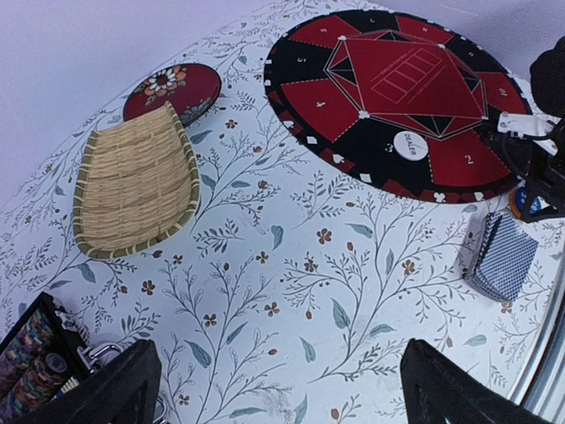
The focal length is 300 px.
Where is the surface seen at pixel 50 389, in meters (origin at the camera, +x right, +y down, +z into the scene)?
(-0.241, 0.191, 0.212)

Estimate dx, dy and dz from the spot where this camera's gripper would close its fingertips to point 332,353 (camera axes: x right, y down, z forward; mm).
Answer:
(49, 84, 163)

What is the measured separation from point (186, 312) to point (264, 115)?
0.885 feet

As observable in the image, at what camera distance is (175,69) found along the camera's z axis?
1.467 ft

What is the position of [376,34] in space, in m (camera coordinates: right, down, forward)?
(0.184, -0.330, 0.490)

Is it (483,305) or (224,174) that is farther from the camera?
(224,174)

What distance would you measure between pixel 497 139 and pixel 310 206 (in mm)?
233

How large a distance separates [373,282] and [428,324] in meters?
0.073

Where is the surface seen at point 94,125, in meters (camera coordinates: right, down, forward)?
(-0.310, -0.137, 0.424)

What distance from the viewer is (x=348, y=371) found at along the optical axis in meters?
0.247

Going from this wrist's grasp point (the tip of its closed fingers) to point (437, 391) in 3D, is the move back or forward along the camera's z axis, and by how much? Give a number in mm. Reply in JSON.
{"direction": "back", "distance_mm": 26}

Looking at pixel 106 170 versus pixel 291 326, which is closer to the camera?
pixel 291 326

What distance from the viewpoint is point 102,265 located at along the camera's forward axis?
0.310 m

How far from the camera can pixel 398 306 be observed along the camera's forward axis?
10.72 inches

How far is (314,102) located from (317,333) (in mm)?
301

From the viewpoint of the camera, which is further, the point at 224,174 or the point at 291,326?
the point at 224,174

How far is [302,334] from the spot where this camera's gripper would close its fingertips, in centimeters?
18.7

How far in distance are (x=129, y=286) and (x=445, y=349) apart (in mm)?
339

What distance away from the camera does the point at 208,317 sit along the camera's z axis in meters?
0.279

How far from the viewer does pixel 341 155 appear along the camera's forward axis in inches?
14.04

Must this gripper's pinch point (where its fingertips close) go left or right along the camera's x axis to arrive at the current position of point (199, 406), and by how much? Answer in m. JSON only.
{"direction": "left", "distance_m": 0.076}

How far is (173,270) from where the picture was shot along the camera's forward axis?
0.304m

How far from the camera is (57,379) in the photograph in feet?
0.714

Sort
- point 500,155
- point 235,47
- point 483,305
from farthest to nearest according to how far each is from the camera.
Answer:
1. point 235,47
2. point 500,155
3. point 483,305

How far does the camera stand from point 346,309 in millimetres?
275

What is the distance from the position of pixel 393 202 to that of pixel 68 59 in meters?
0.503

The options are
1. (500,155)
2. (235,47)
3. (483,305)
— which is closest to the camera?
(483,305)
